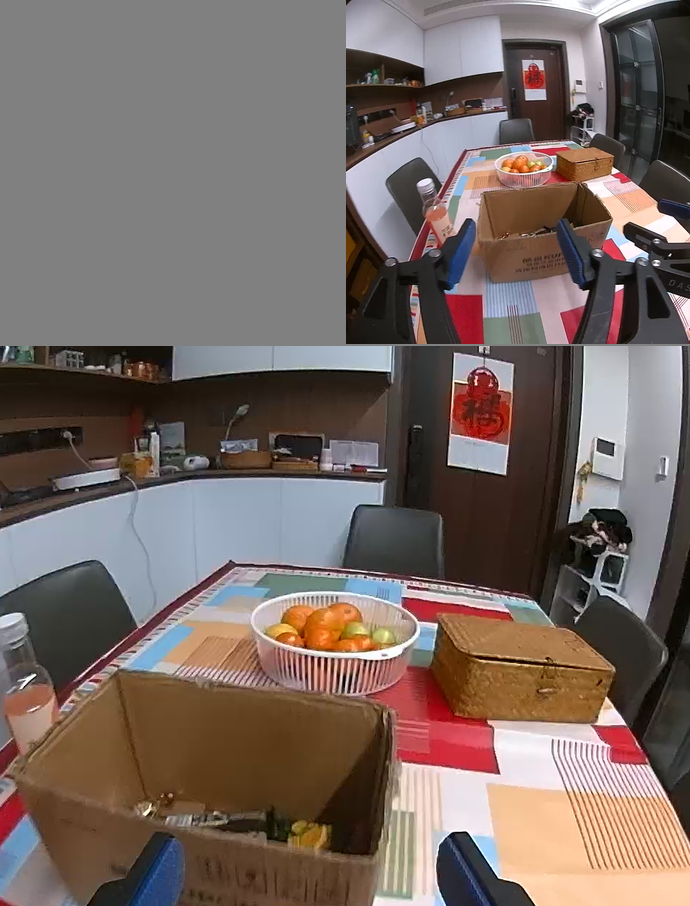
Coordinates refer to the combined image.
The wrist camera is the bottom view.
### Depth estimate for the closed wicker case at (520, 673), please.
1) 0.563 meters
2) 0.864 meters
1

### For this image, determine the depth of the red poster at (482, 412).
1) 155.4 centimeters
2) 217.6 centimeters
2

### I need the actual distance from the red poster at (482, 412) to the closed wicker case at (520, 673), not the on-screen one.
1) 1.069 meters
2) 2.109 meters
2

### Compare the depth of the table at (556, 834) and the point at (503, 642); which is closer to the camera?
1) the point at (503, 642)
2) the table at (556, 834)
2

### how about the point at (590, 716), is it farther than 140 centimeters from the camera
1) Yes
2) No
2

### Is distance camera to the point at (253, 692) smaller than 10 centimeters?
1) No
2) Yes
1

